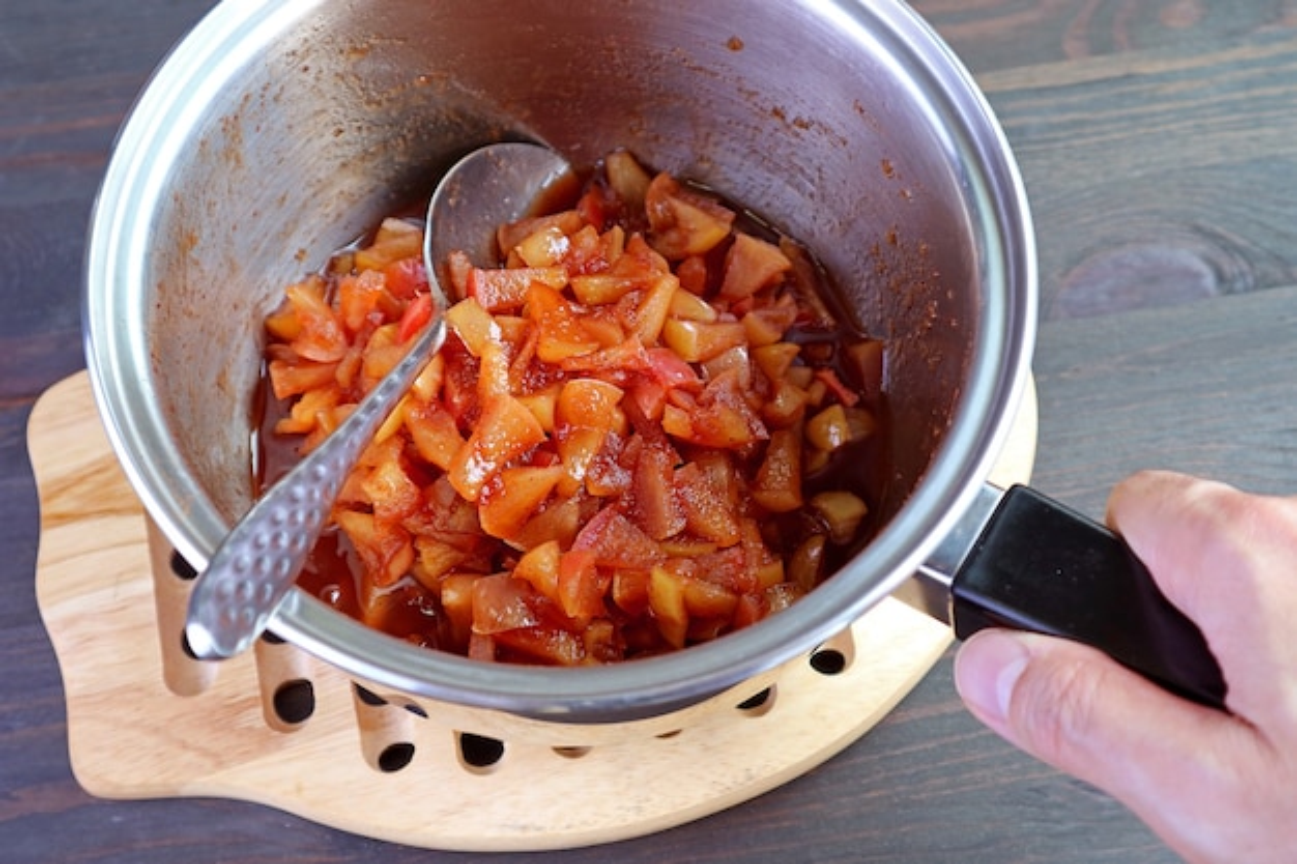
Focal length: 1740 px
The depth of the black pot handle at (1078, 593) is 33.6 centimetres.
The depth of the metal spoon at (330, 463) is 36.7 centimetres.
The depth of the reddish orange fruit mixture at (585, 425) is 41.5 centimetres.
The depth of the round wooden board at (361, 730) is 42.2 centimetres.
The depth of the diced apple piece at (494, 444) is 40.6 centimetres.
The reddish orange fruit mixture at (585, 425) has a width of 15.0 centimetres.
